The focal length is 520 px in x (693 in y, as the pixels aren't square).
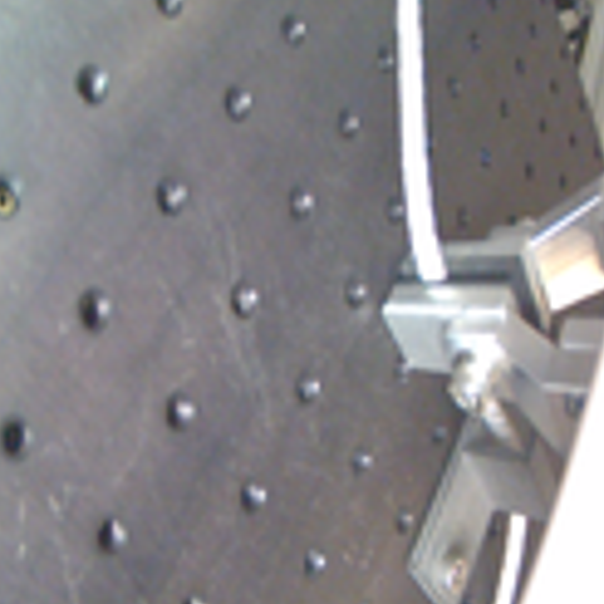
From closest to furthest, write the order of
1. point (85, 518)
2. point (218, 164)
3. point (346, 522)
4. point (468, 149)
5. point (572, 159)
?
point (85, 518)
point (218, 164)
point (346, 522)
point (468, 149)
point (572, 159)

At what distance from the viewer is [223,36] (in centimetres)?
11.5

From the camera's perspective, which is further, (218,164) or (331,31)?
(331,31)

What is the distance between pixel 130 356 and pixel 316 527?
0.195 ft

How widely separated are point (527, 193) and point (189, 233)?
0.491 ft

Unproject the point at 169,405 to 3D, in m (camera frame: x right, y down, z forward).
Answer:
(-0.029, 0.017, 0.109)

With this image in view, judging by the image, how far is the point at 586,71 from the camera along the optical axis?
0.358 metres

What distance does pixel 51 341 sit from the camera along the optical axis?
0.298 feet

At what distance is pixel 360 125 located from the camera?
0.461ft

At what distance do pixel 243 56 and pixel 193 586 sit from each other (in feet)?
0.306

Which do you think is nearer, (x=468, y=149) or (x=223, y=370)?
(x=223, y=370)

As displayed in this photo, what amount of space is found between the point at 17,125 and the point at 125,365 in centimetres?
4.2

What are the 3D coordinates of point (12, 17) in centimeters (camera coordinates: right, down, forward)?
(-5.7, -4.2, 8.6)

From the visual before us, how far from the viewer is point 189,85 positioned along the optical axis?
110 mm

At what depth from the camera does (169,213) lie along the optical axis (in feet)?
0.358

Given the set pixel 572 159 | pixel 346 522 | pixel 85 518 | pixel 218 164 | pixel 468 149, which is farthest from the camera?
pixel 572 159

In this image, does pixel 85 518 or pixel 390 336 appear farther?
pixel 390 336

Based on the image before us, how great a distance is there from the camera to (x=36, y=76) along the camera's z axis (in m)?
0.089

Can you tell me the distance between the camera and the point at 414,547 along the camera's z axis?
151 millimetres

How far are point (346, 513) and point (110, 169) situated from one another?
89 mm

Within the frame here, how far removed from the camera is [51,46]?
0.298ft

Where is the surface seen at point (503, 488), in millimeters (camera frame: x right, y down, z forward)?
(68, 47, 161)

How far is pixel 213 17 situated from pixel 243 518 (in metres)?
0.088
